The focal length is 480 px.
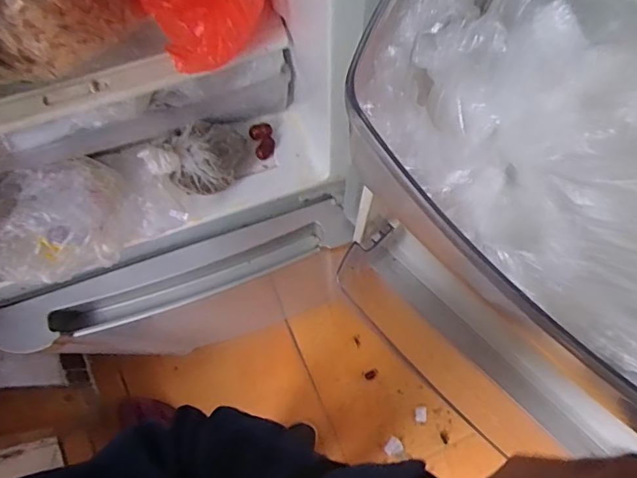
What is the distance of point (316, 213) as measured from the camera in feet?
2.251

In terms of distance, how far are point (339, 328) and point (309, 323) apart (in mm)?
86

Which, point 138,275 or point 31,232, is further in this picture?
point 138,275

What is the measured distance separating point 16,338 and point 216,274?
278mm

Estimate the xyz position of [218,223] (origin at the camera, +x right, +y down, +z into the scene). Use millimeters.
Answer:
(-137, -21, 664)

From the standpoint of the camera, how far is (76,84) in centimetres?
47.0

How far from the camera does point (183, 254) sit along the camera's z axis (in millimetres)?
675

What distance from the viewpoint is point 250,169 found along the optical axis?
2.171 ft

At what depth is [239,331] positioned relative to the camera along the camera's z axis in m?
1.308

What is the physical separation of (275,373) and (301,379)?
0.238ft

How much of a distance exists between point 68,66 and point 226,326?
0.941m

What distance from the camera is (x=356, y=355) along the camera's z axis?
51.24 inches

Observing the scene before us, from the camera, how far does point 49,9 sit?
1.296 ft

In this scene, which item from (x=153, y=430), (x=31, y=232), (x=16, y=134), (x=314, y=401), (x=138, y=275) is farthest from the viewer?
(x=314, y=401)

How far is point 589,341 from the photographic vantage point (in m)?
0.143

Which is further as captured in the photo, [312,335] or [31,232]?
[312,335]

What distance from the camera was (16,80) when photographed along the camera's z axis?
0.458 m

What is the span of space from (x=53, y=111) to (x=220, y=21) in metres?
0.195

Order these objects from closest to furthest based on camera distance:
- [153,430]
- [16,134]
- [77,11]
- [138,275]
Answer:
[153,430] → [77,11] → [16,134] → [138,275]

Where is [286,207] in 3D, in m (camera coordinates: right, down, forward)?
(-0.045, -0.044, 0.680)

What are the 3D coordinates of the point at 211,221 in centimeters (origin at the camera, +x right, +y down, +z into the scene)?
(-14.6, -2.4, 65.5)

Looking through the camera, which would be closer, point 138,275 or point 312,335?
point 138,275

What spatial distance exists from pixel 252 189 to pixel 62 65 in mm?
280
